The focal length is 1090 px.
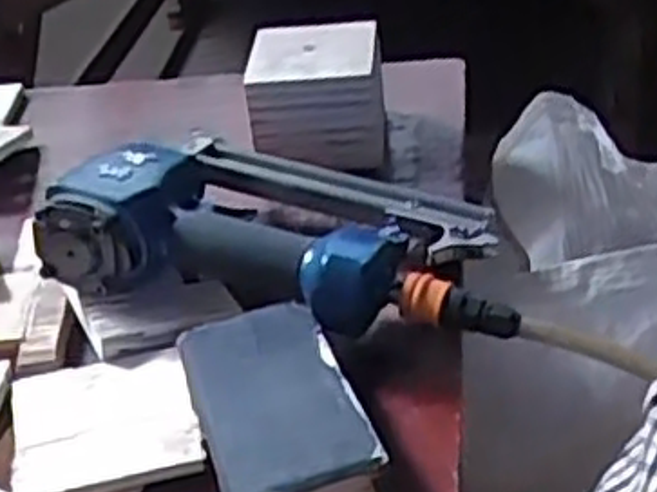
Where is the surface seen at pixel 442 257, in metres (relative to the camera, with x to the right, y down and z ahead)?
(0.066, 0.007, 0.626)

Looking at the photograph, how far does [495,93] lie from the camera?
1.465 meters

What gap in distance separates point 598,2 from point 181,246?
3.578ft

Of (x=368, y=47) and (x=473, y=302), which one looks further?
(x=368, y=47)

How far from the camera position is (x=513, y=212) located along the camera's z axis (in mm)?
866

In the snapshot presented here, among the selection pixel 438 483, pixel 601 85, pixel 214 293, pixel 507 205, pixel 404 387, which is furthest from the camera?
pixel 601 85

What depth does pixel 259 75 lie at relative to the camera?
732mm

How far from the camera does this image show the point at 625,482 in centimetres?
35.5

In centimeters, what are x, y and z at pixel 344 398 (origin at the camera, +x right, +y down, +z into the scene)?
(0.8, 7.4, 52.7)

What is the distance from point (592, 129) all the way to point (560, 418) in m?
0.214

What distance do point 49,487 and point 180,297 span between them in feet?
0.471

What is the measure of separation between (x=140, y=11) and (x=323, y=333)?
2288 mm

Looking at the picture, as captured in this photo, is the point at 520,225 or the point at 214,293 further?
the point at 520,225

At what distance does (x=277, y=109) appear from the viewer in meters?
0.746

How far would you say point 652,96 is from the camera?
5.846 feet

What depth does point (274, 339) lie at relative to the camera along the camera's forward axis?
578mm

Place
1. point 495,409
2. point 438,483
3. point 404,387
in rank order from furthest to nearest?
point 495,409
point 404,387
point 438,483

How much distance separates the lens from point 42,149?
0.853 meters

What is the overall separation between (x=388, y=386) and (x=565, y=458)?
0.269 meters

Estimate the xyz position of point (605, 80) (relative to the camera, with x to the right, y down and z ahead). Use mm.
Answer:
(425, -254, 1657)

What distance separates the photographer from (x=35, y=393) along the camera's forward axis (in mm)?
586

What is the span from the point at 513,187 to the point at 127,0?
74.30 inches
